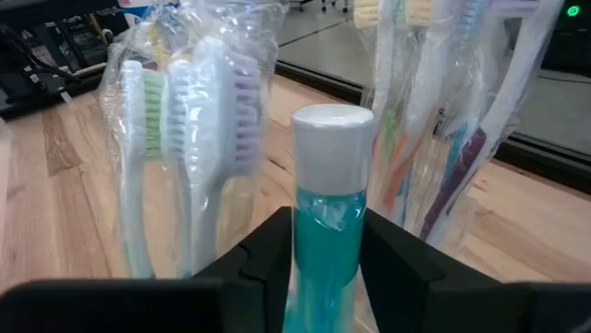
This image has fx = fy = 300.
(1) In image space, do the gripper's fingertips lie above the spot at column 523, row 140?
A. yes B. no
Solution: B
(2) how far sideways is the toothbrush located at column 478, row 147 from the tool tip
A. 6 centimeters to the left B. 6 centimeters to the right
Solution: B
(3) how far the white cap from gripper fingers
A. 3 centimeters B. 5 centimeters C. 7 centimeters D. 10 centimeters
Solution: B
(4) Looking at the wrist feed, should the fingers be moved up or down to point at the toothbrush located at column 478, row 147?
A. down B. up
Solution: B
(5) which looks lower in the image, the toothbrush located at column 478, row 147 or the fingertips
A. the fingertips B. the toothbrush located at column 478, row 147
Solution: A
